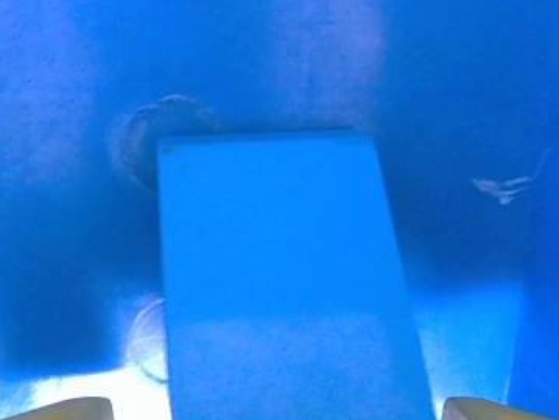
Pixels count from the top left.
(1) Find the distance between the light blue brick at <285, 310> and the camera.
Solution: ~7.7 centimetres
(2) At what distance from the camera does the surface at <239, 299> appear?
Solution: ~7.7 centimetres
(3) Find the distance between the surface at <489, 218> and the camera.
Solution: ~10.6 centimetres
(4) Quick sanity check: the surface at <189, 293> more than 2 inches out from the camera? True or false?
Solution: true
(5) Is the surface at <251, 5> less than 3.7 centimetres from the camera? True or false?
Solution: false
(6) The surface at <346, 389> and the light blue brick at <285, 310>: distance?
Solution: ~1.2 centimetres
